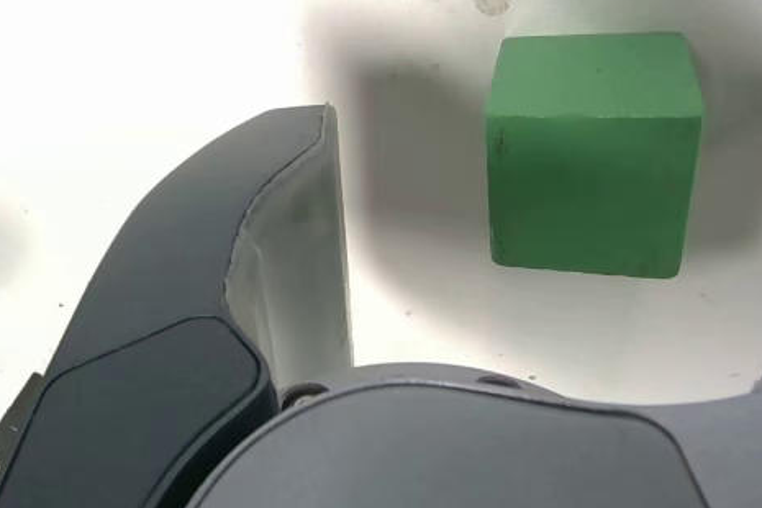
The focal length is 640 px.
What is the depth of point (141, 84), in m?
0.203
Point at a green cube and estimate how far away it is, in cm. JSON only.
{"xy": [595, 151], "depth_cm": 12.5}
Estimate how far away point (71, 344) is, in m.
0.074
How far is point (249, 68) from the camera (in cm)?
18.6
